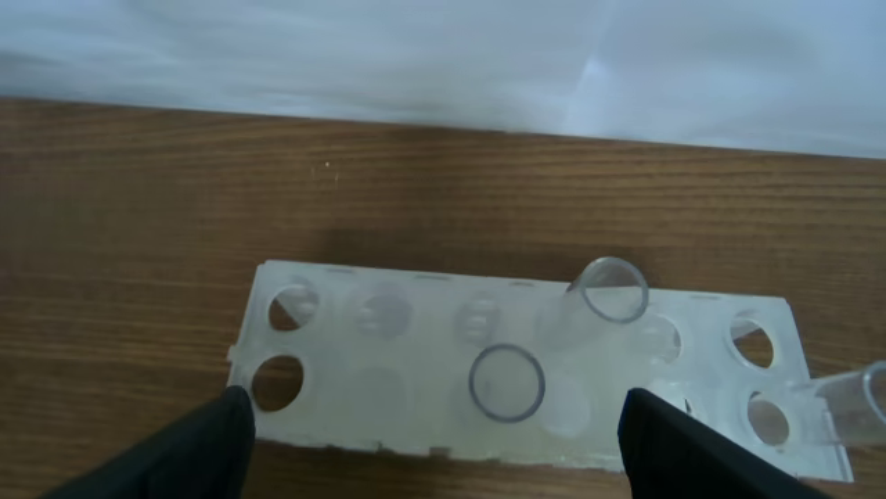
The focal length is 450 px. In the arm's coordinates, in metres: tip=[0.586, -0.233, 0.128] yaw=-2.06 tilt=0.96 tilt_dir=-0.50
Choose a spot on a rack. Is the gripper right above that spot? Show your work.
Rack: at (417, 362)
Spot straight below the gripper: (432, 437)
Gap right in the picture ~ -0.005 m
Gap up in the picture ~ 0.021 m
Picture right, in the arm's axes = (cos(yaw), sin(yaw)) = (cos(-2.06), sin(-2.06)) = (-0.470, -0.883)
Picture up, in the arm's axes = (-sin(yaw), cos(yaw)) = (0.883, -0.470)
Move = gap right * picture right + gap up * picture up = -0.005 * (-0.470, -0.883) + 0.021 * (0.883, -0.470) = (0.021, -0.005) m
Target = tip + move = (0.586, -0.233) + (0.021, -0.005) = (0.607, -0.238) m
Length of the move = sqrt(0.021**2 + (-0.005)**2) = 0.022 m
Lined up (within 0.02 m)? 0.022 >= 0.02, so no
